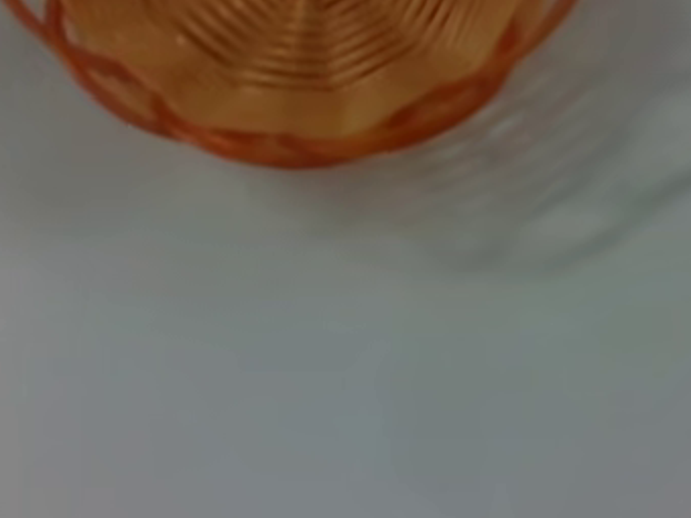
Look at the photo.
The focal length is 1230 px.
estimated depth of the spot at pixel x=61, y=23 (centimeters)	24.2
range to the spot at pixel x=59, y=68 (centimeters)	27.7
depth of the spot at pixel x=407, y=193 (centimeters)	25.8
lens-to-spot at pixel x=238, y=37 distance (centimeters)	26.2
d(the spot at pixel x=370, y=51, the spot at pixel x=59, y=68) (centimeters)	7.4
